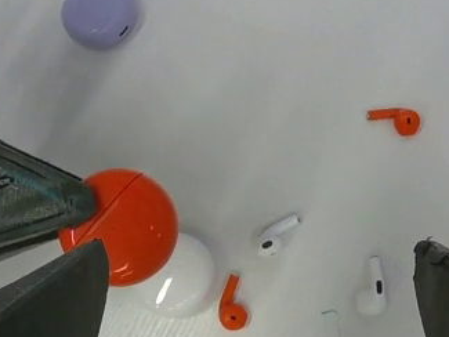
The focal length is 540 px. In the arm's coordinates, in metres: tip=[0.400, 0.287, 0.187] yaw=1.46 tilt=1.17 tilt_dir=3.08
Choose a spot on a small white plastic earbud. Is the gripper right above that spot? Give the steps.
Small white plastic earbud: at (271, 243)
Where the gripper would land: (298, 301)
Gap right in the image ≈ -0.014 m
Gap up in the image ≈ 0.032 m
Image right, in the arm's axes = (cos(yaw), sin(yaw)) = (cos(1.46), sin(1.46)) = (0.111, 0.994)
Image up, in the arm's axes = (-sin(yaw), cos(yaw)) = (-0.994, 0.111)
Move = gap right · image right + gap up · image up = -0.014 · (0.111, 0.994) + 0.032 · (-0.994, 0.111) = (-0.033, -0.010) m
New position = tip + move = (0.400, 0.287) + (-0.033, -0.010) = (0.367, 0.277) m
Distance to move = √((-0.033)² + (-0.010)²) = 0.034 m
Lined up (within 0.02 m)? 0.034 ≥ 0.02, so no
